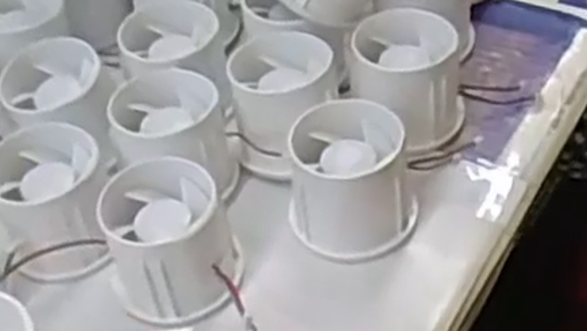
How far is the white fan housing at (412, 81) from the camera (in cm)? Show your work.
Opposite edges: (408, 8), (408, 153)
Actual size ≈ 7.2 cm
Size in the image = 153 - 8 = 145 px
Focal length ≈ 960 px
Depth = focal length * actual size / size in the image = 960 * 7.2 / 145 = 47.7 cm
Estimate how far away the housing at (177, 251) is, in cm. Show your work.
Opposite edges: (145, 161), (194, 322)
Actual size ≈ 7.4 cm
Size in the image = sqrt((194 - 145)^2 + (322 - 161)^2) = 168 px
Depth = focal length * actual size / size in the image = 960 * 7.4 / 168 = 42.3 cm
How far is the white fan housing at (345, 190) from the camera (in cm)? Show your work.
Opposite edges: (352, 98), (352, 261)
Actual size ≈ 7.4 cm
Size in the image = 261 - 98 = 163 px
Depth = focal length * actual size / size in the image = 960 * 7.4 / 163 = 43.6 cm
